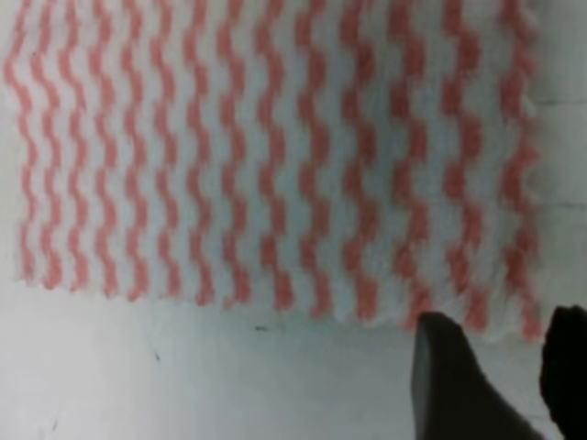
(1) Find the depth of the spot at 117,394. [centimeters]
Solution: About 21.4 centimeters
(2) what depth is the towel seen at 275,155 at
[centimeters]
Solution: About 17.4 centimeters
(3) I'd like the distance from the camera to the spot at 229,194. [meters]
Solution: About 0.183 meters
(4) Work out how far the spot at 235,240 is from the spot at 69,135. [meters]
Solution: About 0.083 meters
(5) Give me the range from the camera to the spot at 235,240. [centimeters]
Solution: About 18.3 centimeters
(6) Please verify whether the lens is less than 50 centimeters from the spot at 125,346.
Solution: Yes
